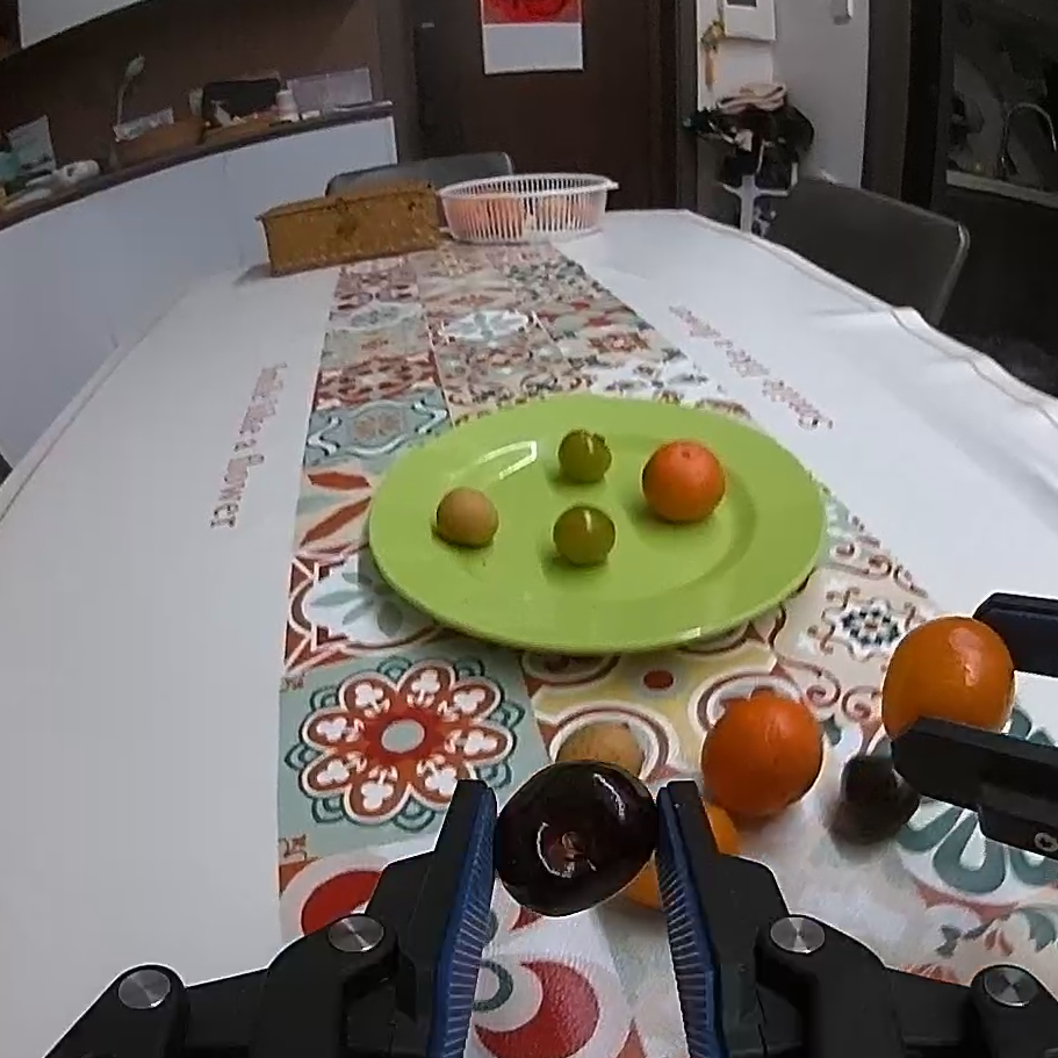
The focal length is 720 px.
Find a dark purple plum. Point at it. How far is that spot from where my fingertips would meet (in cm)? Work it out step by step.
Where the fingertips would meet: at (573, 805), depth ≈ 13.1 cm
Dark purple plum: at (575, 839), depth ≈ 11.2 cm
Forward = object depth − fingertip depth = 11.2 − 13.1 = -1.9 cm
Right of the fingertips ≈ 0.0 cm
Down from the fingertips ≈ 0.1 cm
Straight-line distance = √(forward² + right² + down²) = √((-1.9)² + 0.0² + 0.1²) = 1.9 cm
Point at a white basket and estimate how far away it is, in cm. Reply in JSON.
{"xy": [526, 206], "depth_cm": 88.1}
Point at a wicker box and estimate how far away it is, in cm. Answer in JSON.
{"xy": [348, 229], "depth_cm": 86.3}
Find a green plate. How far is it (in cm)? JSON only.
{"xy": [700, 587], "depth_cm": 29.6}
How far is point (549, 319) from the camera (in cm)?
60.8
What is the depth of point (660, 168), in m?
2.108
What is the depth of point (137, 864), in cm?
21.2
